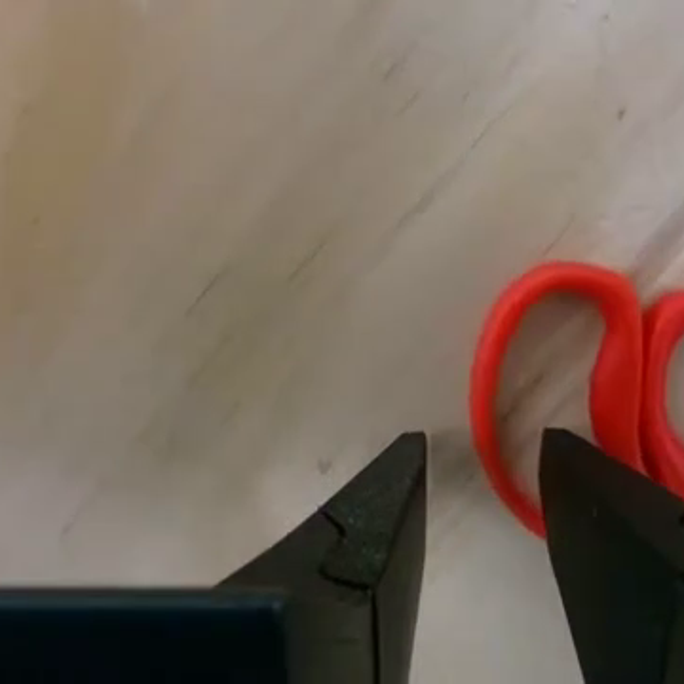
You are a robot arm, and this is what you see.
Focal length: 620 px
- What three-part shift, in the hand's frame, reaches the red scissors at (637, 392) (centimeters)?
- It needs 2.5 cm right, 1.2 cm up and 0.0 cm back.
